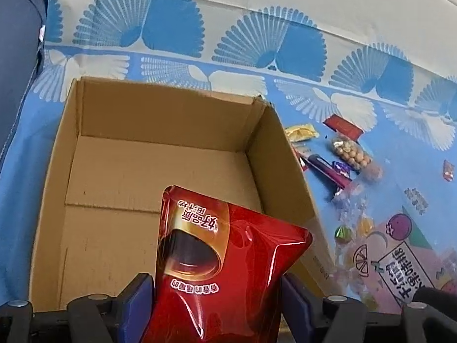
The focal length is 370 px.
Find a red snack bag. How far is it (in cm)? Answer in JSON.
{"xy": [224, 272], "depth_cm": 14.3}
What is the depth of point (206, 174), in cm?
52.9
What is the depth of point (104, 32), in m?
0.654
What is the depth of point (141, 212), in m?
0.452
